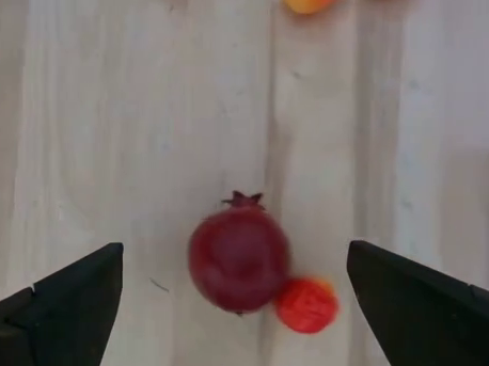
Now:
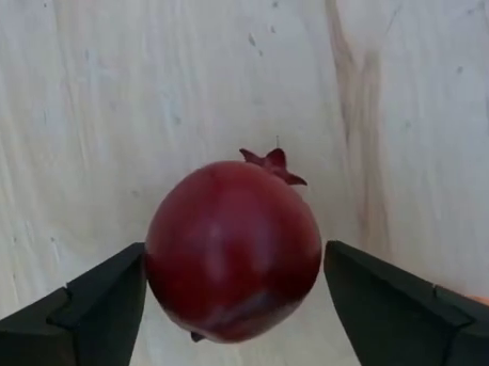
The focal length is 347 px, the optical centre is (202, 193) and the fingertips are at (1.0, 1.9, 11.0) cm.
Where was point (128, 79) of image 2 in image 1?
[140, 120]
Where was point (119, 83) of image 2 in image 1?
[133, 120]
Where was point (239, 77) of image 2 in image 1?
[209, 131]
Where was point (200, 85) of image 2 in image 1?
[184, 132]
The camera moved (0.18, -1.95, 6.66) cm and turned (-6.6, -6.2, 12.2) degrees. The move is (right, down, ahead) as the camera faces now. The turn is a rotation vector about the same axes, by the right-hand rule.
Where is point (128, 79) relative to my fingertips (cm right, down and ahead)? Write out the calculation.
Match in image 1: (140, 120)
Lens distortion: small
With the camera's turn undone = (140, 120) rotated by (6.6, 6.2, -12.2) degrees = (158, 90)
Parallax in x = 158 − 128 = 30 px
Pixels from centre = 158 − 202 = -44 px
Depth = (focal length × move right − pixels from centre × move ahead) / parallax = (347 × 0.18 − (-44) × 6.66) / 30 = (62.46 − (-293.04)) / 30 = 355.5 / 30 = 11.8 cm
Right of the camera = (x − centre x) × depth / focal length = (128 − 202) × 11.8 / 347 = -2.5 cm
Down from the camera = (y − centre y) × depth / focal length = (79 − 193) × 11.8 / 347 = -3.9 cm
Offset = (right, down, depth) − fingertips = (-2.5, -3.9, 11.8) − (1.0, 1.9, 11.0) = (-3.5, -5.8, 0.8) cm
If I closed now, would that point be between the fingertips? no
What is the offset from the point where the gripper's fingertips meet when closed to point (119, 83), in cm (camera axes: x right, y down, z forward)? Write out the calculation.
Match in image 1: (133, 120)
Lens distortion: small
With the camera's turn undone = (133, 120) rotated by (6.6, 6.2, -12.2) degrees = (152, 92)
Parallax in x = 152 − 119 = 33 px
Pixels from centre = 152 − 202 = -50 px
Depth = (focal length × move right − pixels from centre × move ahead) / parallax = (347 × 0.18 − (-50) × 6.66) / 33 = (62.46 − (-333)) / 33 = 395.46 / 33 = 12.0 cm
Right of the camera = (x − centre x) × depth / focal length = (119 − 202) × 12.0 / 347 = -2.9 cm
Down from the camera = (y − centre y) × depth / focal length = (83 − 193) × 12.0 / 347 = -3.8 cm
Offset = (right, down, depth) − fingertips = (-2.9, -3.8, 12.0) − (1.0, 1.9, 11.0) = (-3.9, -5.7, 1.0) cm
If I closed now, would that point be between the fingertips? no
